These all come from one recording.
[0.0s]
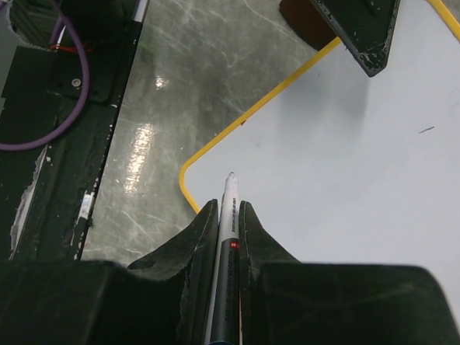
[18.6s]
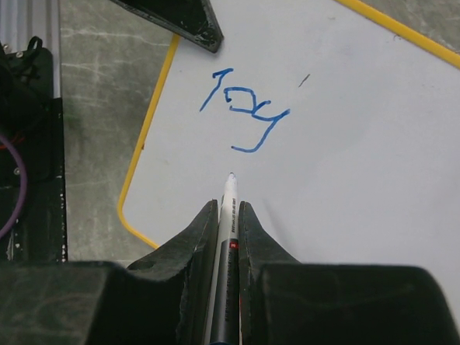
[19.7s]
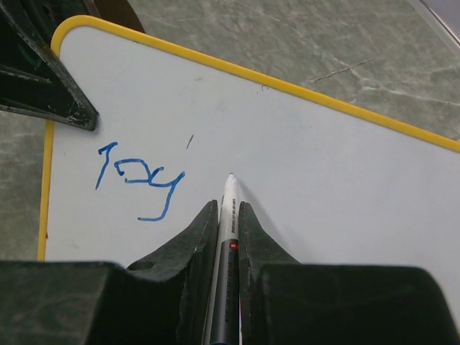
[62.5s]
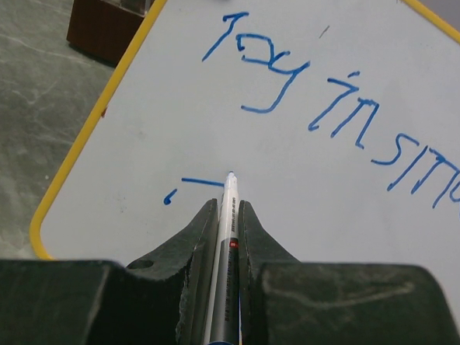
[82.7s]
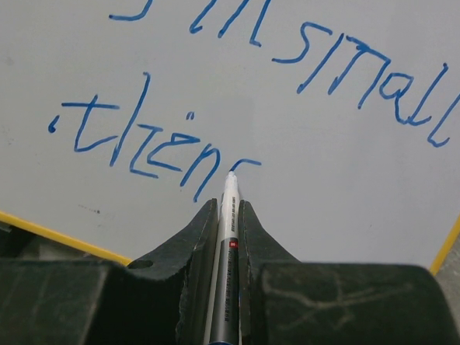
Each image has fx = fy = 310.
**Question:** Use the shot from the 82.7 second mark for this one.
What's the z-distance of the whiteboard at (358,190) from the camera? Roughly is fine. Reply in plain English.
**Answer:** I'd estimate 204 mm.

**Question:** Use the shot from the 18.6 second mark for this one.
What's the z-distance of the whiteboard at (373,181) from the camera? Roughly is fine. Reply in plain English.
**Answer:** It's roughly 219 mm from the lens.

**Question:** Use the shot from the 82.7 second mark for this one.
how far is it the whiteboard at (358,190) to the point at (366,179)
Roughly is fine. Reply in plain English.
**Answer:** roughly 9 mm

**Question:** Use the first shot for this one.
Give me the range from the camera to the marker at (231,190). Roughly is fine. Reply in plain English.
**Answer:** That's 171 mm.

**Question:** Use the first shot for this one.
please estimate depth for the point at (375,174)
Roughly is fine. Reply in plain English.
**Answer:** 240 mm from the camera.

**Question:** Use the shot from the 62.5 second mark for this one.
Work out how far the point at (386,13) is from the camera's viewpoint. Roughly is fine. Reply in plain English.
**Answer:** 210 mm from the camera.

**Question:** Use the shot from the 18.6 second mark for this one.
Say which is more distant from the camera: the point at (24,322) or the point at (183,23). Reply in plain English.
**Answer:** The more distant is the point at (183,23).

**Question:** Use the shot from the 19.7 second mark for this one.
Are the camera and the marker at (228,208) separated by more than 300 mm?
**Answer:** No.

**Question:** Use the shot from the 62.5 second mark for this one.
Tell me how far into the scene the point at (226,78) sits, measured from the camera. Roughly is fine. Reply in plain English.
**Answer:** The point at (226,78) sits about 200 mm away.

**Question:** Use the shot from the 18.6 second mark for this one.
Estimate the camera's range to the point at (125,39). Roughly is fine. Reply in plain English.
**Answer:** The camera is 450 mm from the point at (125,39).

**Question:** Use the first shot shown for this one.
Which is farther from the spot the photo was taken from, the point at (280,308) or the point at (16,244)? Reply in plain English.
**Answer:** the point at (16,244)

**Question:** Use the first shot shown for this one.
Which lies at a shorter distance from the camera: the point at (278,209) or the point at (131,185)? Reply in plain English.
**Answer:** The point at (278,209).

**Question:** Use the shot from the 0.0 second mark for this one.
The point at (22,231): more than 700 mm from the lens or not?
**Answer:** No.

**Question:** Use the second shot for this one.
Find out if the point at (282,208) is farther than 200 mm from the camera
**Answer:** Yes.

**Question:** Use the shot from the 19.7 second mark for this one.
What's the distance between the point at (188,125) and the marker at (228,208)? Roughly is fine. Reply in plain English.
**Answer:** About 80 mm, straight-line.

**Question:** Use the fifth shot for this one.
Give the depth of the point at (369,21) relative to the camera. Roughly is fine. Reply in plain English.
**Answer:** About 186 mm from the camera.

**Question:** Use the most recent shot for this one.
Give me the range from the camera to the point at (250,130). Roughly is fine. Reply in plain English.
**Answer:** About 197 mm.

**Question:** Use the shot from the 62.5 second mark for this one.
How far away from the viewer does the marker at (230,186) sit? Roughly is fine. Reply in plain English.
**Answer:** 170 mm.

